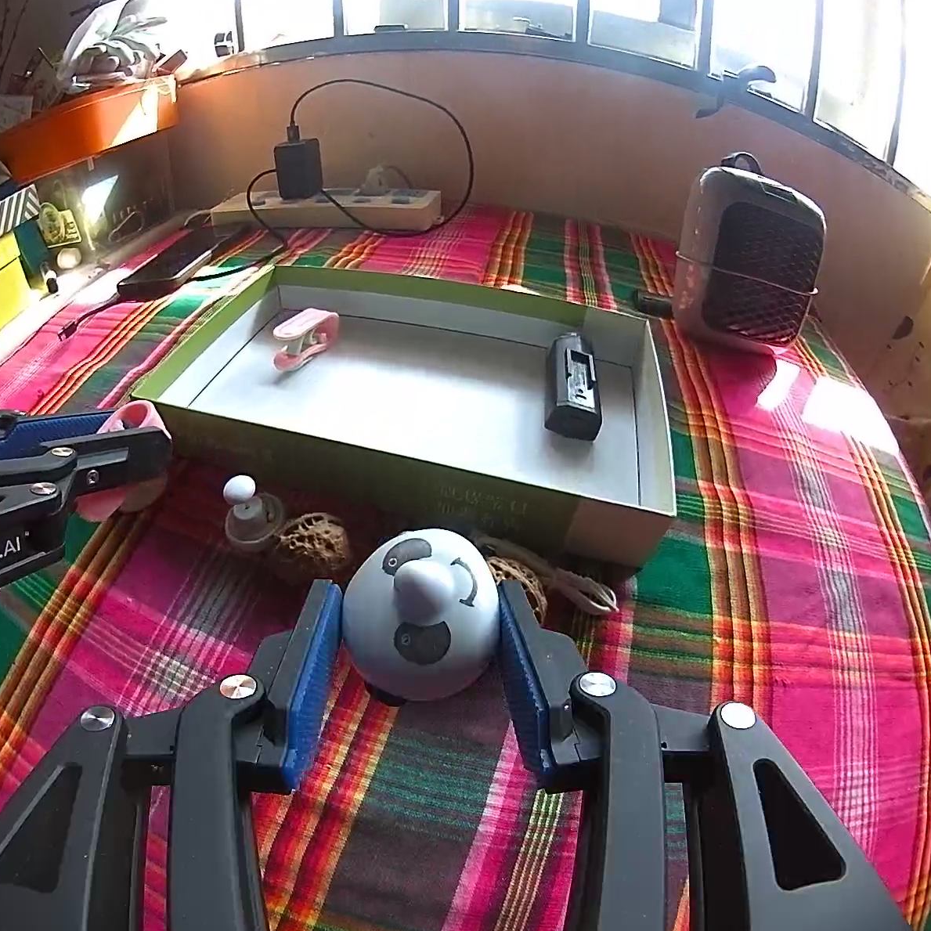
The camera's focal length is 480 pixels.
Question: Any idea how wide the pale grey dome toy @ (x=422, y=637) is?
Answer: 0.039 metres wide.

